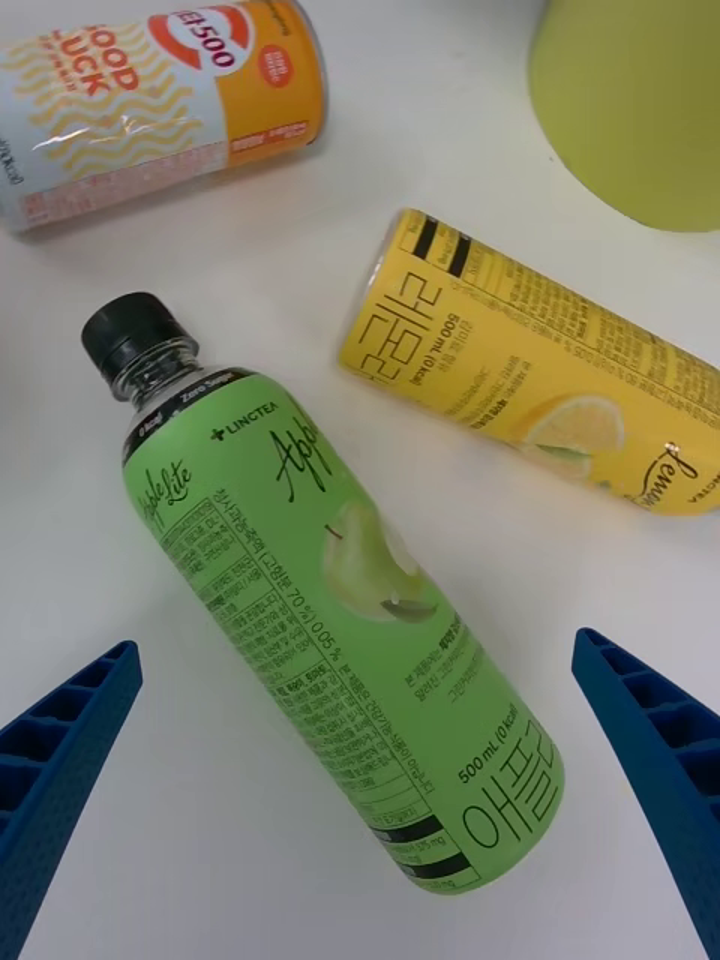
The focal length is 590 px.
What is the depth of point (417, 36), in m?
0.30
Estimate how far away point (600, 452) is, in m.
0.22
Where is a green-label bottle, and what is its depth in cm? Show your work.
Location: (338, 600)
Opposite edges: (104, 306), (518, 861)
Size in the image = sqrt((518 - 104)**2 + (861 - 306)**2) = 692 px
Physical size ~ 20.5 cm
Distance from the camera = focal length * physical size / size in the image = 590 * 20.5 / 692 = 17.5 cm
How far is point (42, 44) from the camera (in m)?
0.19
